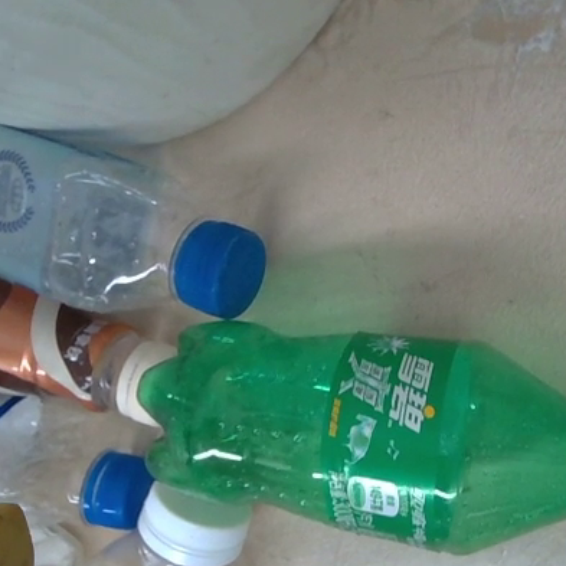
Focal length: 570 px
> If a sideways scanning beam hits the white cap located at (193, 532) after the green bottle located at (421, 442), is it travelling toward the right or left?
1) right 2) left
2
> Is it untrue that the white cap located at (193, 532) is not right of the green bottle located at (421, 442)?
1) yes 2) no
2
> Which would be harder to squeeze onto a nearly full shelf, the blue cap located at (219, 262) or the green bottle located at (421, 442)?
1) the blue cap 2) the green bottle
2
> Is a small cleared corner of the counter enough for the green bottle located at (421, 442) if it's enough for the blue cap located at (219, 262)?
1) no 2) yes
1
